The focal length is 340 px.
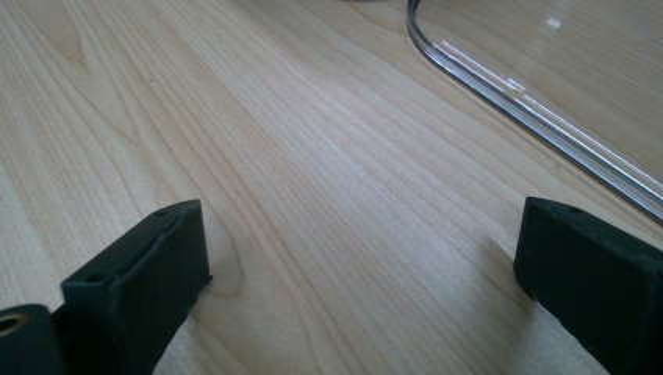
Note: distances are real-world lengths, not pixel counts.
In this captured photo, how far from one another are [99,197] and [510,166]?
13.5 centimetres

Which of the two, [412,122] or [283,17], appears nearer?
[412,122]

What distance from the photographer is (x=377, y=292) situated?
95 millimetres

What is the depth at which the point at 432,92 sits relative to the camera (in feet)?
0.42

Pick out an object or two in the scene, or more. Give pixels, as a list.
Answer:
- clear plastic lid (548, 117)

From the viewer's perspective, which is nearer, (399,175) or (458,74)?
(399,175)

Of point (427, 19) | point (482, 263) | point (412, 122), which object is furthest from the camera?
point (427, 19)

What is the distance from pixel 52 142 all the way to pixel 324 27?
4.42 inches

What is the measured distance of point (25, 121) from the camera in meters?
0.12

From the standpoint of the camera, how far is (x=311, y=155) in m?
0.12

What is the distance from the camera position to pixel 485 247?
101mm

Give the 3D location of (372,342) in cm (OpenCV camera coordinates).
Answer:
(1.1, 4.1, 8.9)

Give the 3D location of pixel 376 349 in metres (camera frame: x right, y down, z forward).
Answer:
(0.012, 0.042, 0.089)

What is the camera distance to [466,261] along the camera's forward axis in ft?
0.33

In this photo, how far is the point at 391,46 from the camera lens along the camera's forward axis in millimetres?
141

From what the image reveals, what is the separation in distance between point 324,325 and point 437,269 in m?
0.04

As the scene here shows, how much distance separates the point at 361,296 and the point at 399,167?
44 millimetres

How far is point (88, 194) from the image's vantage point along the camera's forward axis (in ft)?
0.36
